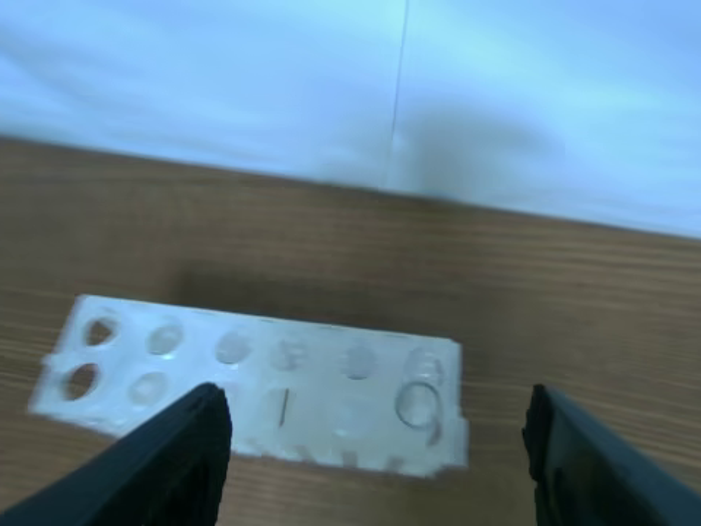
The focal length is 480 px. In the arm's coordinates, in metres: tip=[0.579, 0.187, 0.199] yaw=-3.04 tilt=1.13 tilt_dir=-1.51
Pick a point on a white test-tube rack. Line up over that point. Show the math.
White test-tube rack: pixel (130, 371)
Going straight down, the gripper lands at: (369, 494)
Offset right in the picture ≈ -0.110 m
Offset up in the picture ≈ 0.037 m
Picture right, in the arm's axes = (cos(yaw), sin(yaw)) = (cos(-3.04), sin(-3.04)) = (-0.995, -0.101)
Picture up, in the arm's axes = (-sin(yaw), cos(yaw)) = (0.101, -0.995)
Move = offset right · picture right + offset up · picture up = -0.110 · (-0.995, -0.101) + 0.037 · (0.101, -0.995) = (0.113, -0.026) m
Goal = tip + move = (0.579, 0.187) + (0.113, -0.026) = (0.692, 0.161) m
Distance to move = √(0.113² + (-0.026)²) = 0.116 m
Already lined up (within 0.02 m)? 0.116 ≥ 0.02, so no
